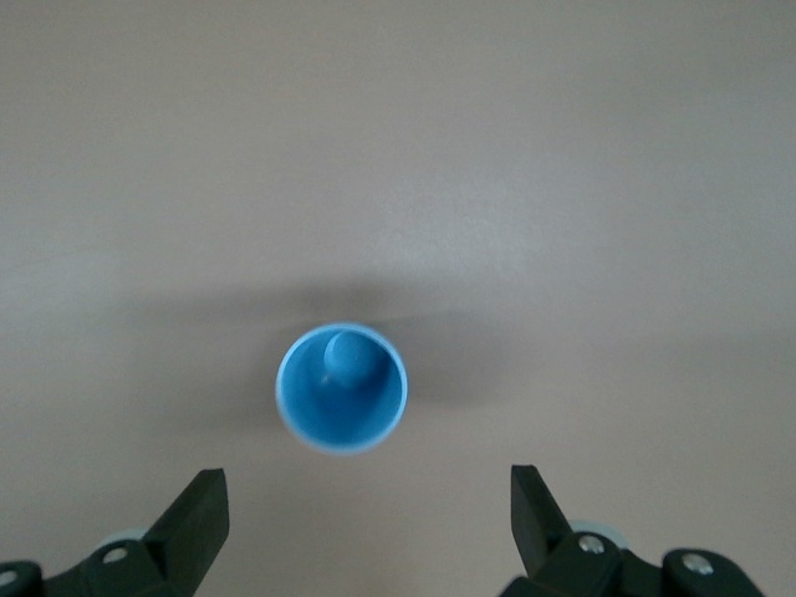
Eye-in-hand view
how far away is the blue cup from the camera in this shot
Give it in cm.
41.4 centimetres
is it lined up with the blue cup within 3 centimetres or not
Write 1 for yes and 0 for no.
0
